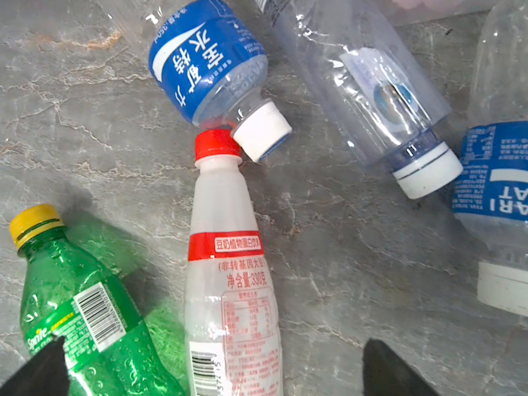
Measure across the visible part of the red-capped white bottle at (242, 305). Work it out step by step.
Actual size ≈ 5.0 cm
Edge pixels: (185, 308), (276, 304)
Size in the image = sqrt((276 - 185)^2 + (308 - 304)^2) = 91 px
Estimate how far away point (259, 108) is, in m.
0.198
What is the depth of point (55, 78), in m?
0.272
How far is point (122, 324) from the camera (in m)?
0.194
